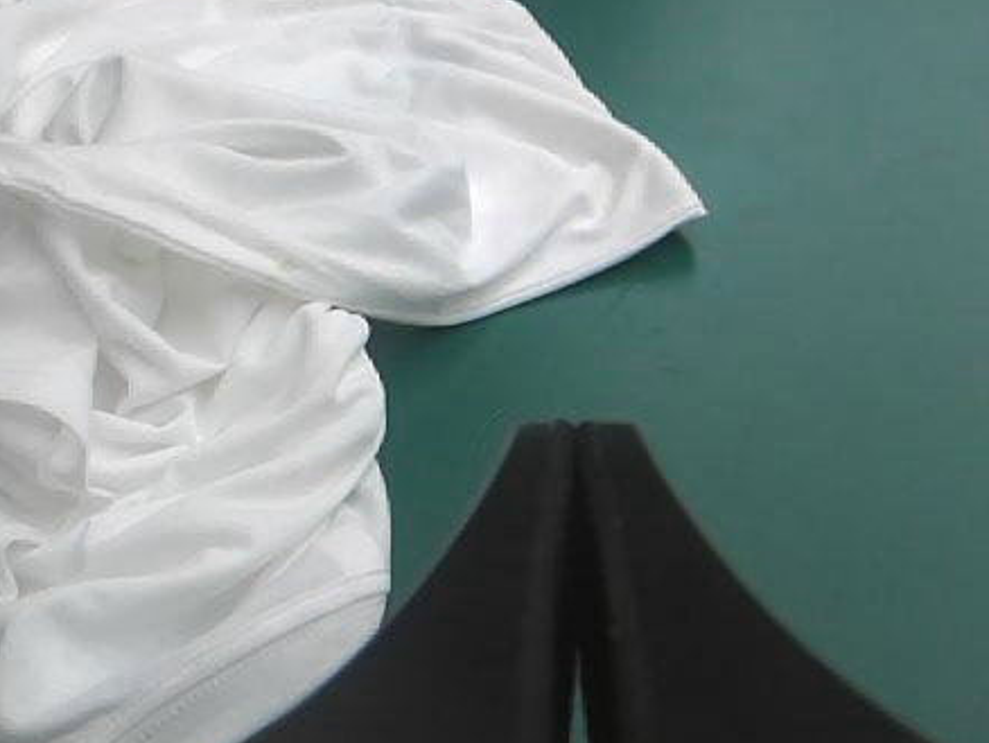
### In this wrist-cam shot, is the T-shirt at column 177, row 220 right of the fingers?
No.

### What's the remaining forward stroke to the T-shirt at column 177, row 220? (Unit: cm) Digits only.
23.1

